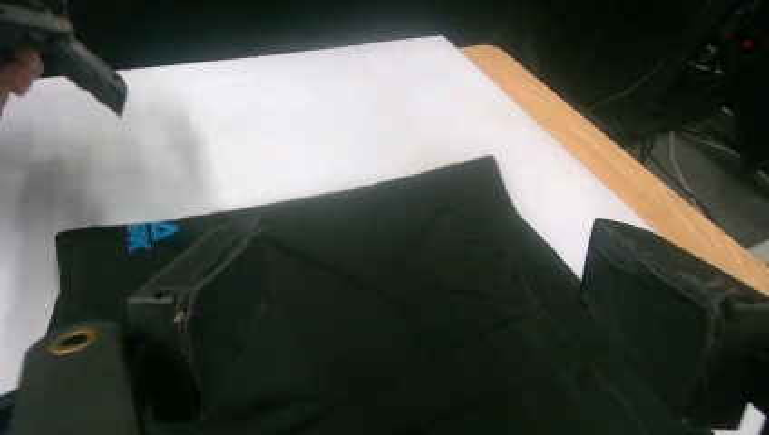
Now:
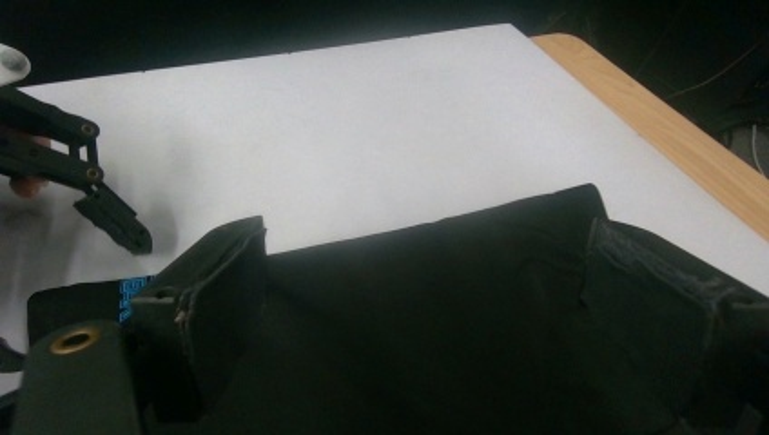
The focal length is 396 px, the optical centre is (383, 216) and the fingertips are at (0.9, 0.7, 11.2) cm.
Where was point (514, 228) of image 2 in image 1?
[432, 188]
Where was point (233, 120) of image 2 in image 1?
[209, 110]
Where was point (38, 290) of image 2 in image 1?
[62, 230]
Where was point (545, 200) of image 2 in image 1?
[456, 168]
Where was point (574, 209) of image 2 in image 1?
[478, 175]
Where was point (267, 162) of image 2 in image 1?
[239, 142]
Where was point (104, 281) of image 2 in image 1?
[113, 225]
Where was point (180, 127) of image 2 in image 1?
[164, 116]
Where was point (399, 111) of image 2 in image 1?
[346, 103]
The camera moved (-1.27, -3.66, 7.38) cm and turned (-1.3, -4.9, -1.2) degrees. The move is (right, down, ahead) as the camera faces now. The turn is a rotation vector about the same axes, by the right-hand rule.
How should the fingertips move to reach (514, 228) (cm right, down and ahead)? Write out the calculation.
Same point in image 1: (432, 188)
Lens distortion: small
Without the rotation = (432, 188) rotated by (1.3, 4.9, 1.2) degrees = (468, 180)
Disparity in y = 180 - 228 = -48 px
Pixels from centre = 180 - 216 = -36 px
Depth = (focal length * move down - pixels from centre * move ahead) / disparity = (396 * (-3.66) - (-36) * 7.38) / (-48) = (-1449.36 - (-265.68)) / (-48) = -1183.68 / (-48) = 24.7 cm
Right of the camera = (x - centre x) * depth / focal length = (514 - 383) * 24.7 / 396 = 8.2 cm
Down from the camera = (y - centre y) * depth / focal length = (228 - 216) * 24.7 / 396 = 0.7 cm
From the fingertips = (right, down, depth) - fingertips = (8.2, 0.7, 24.7) - (0.9, 0.7, 11.2) = (7.3, 0.0, 13.5) cm
Between the fingers? no
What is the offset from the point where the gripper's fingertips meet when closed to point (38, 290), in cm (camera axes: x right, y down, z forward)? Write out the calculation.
Same point in image 1: (62, 230)
Lens distortion: small
Without the rotation = (62, 230) rotated by (1.3, 4.9, 1.2) degrees = (115, 214)
Disparity in x = 115 - 38 = 77 px
Pixels from centre = 115 - 383 = -268 px
Depth = (focal length * move right - pixels from centre * move ahead) / disparity = (396 * (-1.27) - (-268) * 7.38) / 77 = (-502.92 - (-1977.84)) / 77 = 1474.92 / 77 = 19.2 cm
Right of the camera ~ -16.9 cm
Down from the camera ~ 3.6 cm
From the fingertips = (right, down, depth) - fingertips = (-16.9, 3.6, 19.2) - (0.9, 0.7, 11.2) = (-17.8, 2.9, 8.0) cm
Between the fingers? no
